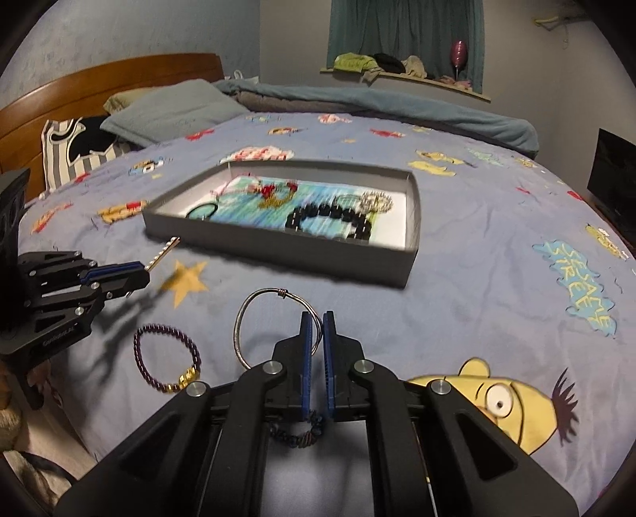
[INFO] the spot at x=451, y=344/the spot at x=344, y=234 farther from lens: The spot at x=344, y=234
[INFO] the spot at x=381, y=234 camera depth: 234mm
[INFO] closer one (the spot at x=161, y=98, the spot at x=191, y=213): The spot at x=191, y=213
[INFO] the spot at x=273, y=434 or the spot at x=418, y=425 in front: The spot at x=418, y=425
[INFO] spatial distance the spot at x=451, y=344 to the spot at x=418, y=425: 86mm
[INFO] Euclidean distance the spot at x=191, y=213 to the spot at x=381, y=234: 236mm
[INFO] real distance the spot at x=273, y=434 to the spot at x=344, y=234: 183mm
